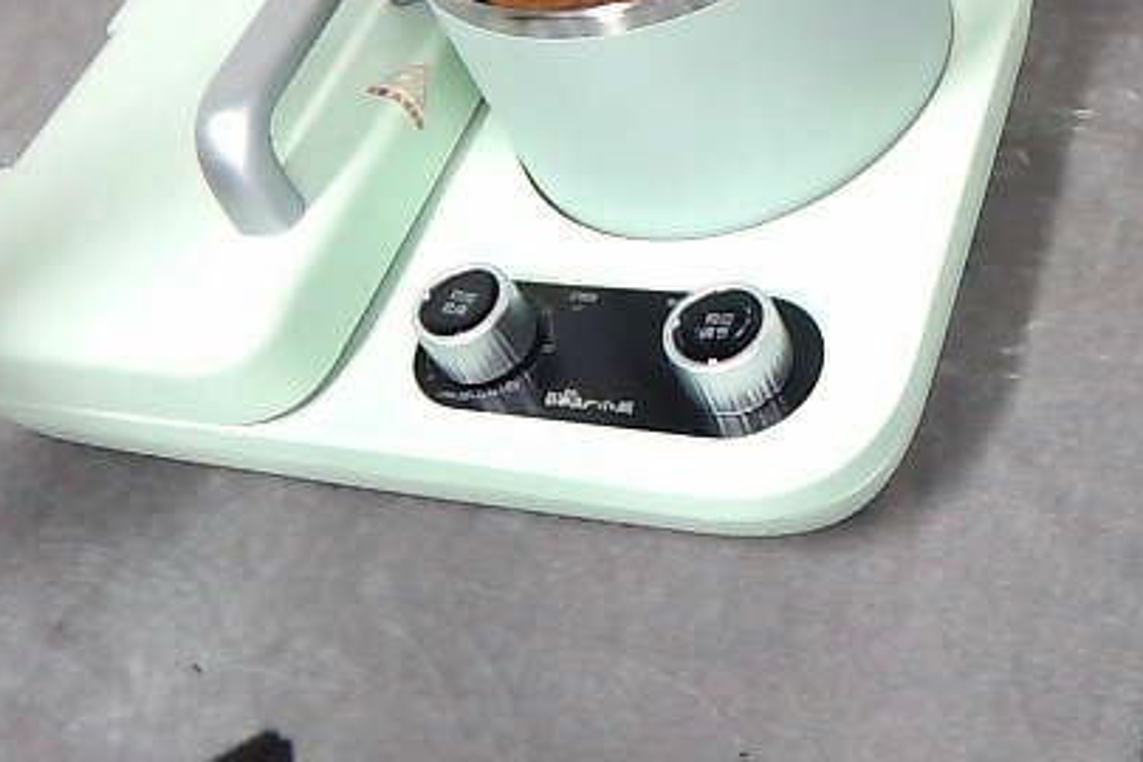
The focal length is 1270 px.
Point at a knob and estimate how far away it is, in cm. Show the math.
Pixel: (729, 348)
Opposite edges: (700, 290), (758, 407)
Size in the image = sqrt((758 - 700)^2 + (407 - 290)^2) = 131 px
Physical size ≈ 3.7 cm
Distance = focal length * physical size / size in the image = 1270 * 3.7 / 131 = 35.9 cm
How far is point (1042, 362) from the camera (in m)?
0.40
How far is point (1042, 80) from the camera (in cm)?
47.0
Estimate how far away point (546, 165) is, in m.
0.40
